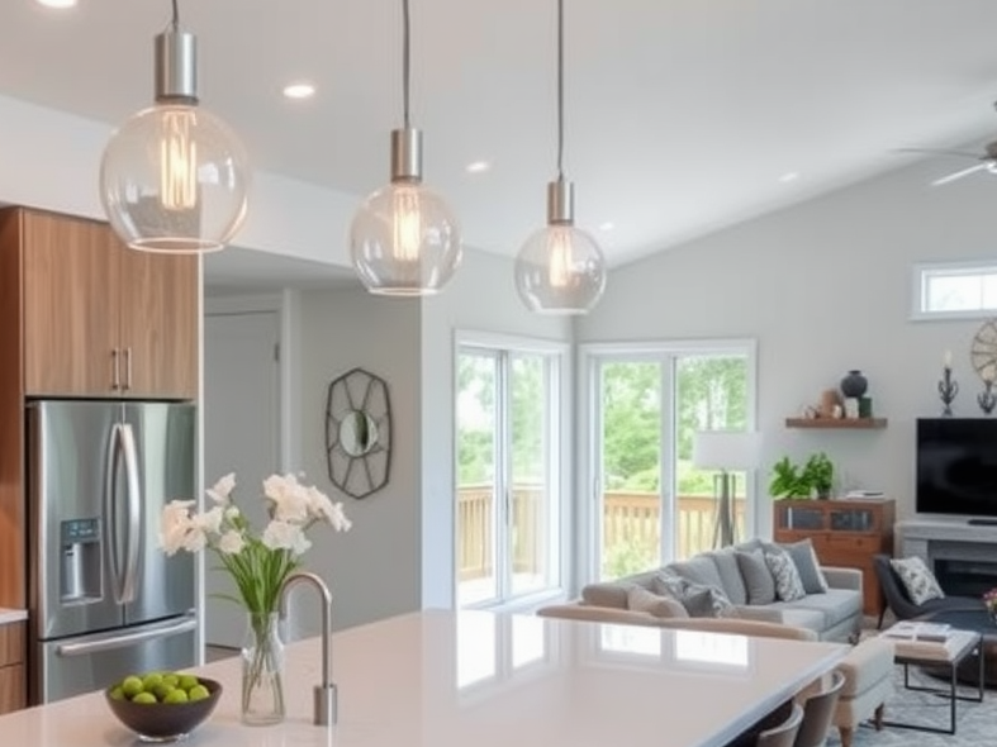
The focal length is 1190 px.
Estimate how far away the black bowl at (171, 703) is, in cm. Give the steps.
Endpoints: (105, 699), (221, 695)
True size ≈ 22.3 cm
Size in the image = sqrt((221 - 105)^2 + (699 - 695)^2) = 116 px
Depth = focal length * true size / size in the image = 1190 * 22.3 / 116 = 228.8 cm
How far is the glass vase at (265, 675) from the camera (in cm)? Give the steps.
Endpoints: (263, 616), (262, 725)
True size ≈ 23.2 cm
Size in the image = sqrt((263 - 262)^2 + (725 - 616)^2) = 109 px
Depth = focal length * true size / size in the image = 1190 * 23.2 / 109 = 253.3 cm
